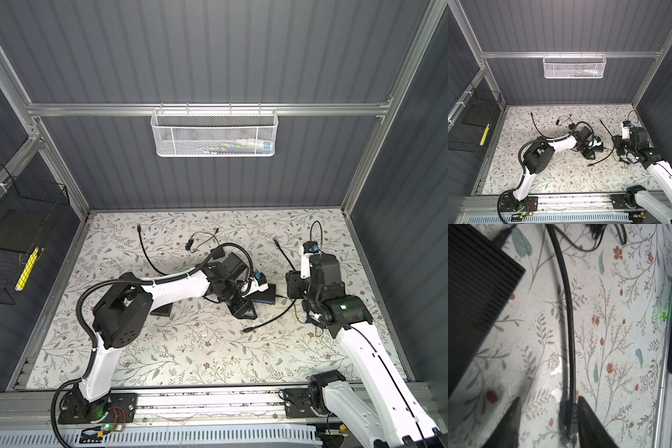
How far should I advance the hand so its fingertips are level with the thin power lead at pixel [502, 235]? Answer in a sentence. The remaining forward travel before the fingers are even with the thin power lead at pixel [502, 235] is 6.3 centimetres.
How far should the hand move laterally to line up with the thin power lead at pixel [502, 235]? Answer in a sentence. The arm's lateral step to align the jaws with the thin power lead at pixel [502, 235] is 3.5 centimetres left.
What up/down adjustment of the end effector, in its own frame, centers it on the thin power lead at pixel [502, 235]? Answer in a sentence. To line the gripper up with the thin power lead at pixel [502, 235] in its own frame, it must move 10.0 centimetres up.
